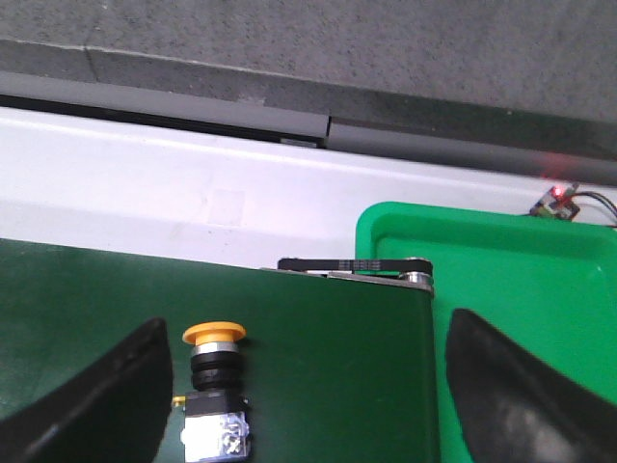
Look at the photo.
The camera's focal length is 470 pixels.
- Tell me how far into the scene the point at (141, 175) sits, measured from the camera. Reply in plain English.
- Looking through the camera, the point at (141, 175) is about 46.1 centimeters away.
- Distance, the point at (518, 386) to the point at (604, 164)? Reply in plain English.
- Going straight from the point at (518, 386) to the point at (604, 164) covers 48.8 centimeters.
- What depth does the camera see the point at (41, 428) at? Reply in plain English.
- In camera coordinates, the point at (41, 428) has a depth of 6.8 centimeters.
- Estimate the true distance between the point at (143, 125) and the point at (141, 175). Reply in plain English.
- Measured point to point, the point at (143, 125) and the point at (141, 175) are 7.1 centimeters apart.
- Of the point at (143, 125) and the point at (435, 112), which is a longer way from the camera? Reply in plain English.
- Of the point at (143, 125) and the point at (435, 112), the camera is farther from the point at (143, 125).
